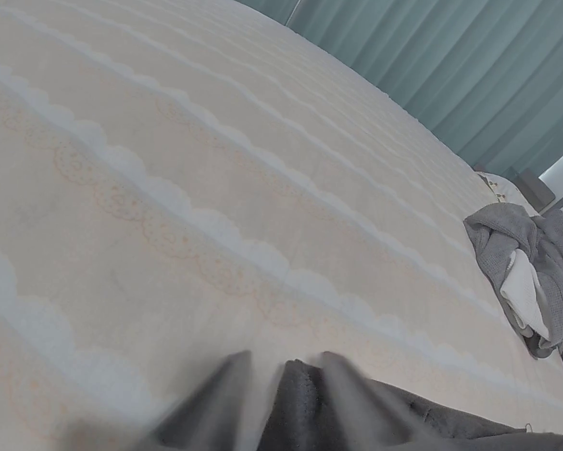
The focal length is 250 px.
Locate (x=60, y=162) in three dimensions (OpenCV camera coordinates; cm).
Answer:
(-10.4, -3.0, 9.2)

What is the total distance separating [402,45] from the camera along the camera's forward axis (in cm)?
102.5

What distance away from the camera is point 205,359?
0.079m

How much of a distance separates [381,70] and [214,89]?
1.314 meters

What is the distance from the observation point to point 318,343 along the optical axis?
0.103 m

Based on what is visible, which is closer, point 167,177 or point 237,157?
point 167,177

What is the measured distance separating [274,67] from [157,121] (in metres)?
0.262

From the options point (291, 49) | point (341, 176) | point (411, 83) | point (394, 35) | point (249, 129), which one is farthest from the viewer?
point (411, 83)

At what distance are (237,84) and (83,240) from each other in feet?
0.690

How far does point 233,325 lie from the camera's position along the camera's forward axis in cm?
9.1

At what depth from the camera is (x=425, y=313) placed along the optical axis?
5.98 inches

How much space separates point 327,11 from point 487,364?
153.1 cm

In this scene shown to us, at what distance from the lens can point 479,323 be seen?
18.2 cm

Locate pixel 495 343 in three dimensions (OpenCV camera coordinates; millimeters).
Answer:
(204, 112, 176)

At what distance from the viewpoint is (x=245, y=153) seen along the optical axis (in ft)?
0.529

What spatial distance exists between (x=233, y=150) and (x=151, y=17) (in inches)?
12.22

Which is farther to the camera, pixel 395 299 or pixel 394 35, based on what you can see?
pixel 394 35

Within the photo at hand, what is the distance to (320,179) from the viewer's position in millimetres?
188

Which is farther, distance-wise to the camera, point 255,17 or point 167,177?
point 255,17

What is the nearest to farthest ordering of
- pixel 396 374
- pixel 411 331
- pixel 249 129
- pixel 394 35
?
pixel 396 374, pixel 411 331, pixel 249 129, pixel 394 35

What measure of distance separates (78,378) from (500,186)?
1.316 metres

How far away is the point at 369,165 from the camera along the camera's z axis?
0.856ft

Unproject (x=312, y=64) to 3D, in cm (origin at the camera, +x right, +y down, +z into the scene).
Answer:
(7.0, -37.0, 51.1)
